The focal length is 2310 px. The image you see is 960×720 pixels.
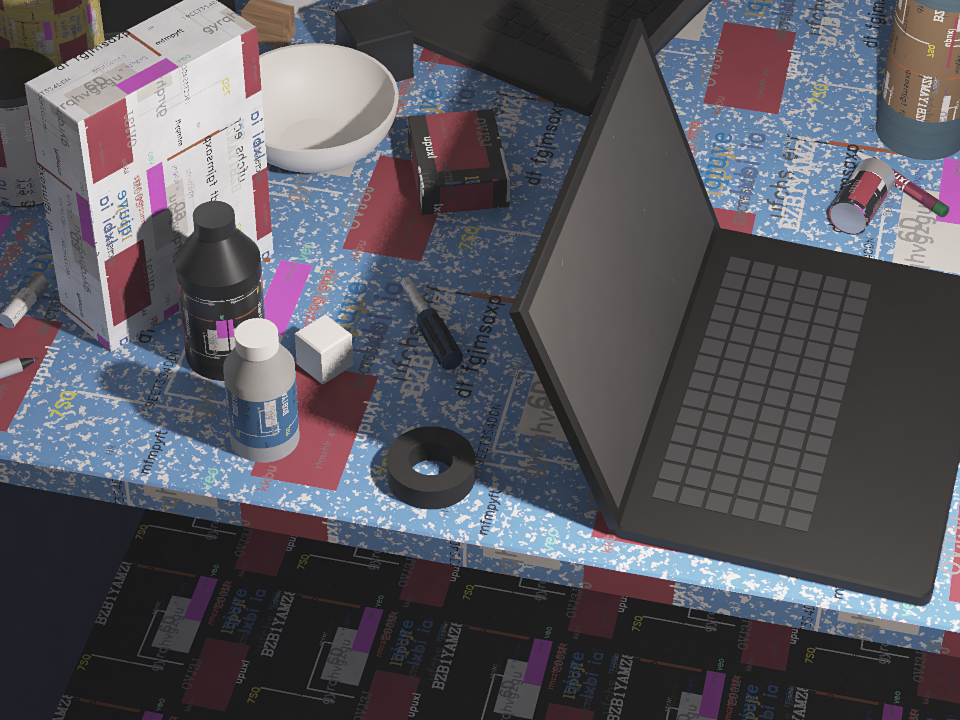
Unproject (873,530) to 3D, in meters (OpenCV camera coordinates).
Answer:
(0.274, 0.119, 1.612)

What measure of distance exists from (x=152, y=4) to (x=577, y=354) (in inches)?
26.36

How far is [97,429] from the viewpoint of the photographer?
1.690 meters

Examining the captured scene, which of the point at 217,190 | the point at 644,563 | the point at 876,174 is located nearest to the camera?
the point at 644,563

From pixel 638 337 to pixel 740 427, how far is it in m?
0.100

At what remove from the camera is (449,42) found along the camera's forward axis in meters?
2.004

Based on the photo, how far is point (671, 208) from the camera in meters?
1.745

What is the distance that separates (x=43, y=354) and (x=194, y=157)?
19.4 cm

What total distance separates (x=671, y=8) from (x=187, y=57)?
21.89 inches

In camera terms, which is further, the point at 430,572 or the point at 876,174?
the point at 430,572

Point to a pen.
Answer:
(915, 191)

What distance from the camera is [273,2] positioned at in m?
2.013

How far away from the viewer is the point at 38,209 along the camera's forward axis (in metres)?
1.862

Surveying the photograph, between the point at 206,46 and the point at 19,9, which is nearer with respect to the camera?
the point at 206,46

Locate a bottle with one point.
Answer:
(261, 393)

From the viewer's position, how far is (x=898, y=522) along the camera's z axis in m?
1.618

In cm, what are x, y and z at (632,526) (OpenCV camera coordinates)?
(10.6, 11.6, 161.3)

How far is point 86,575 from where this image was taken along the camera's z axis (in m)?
2.686

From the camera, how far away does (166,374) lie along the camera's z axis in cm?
173.1
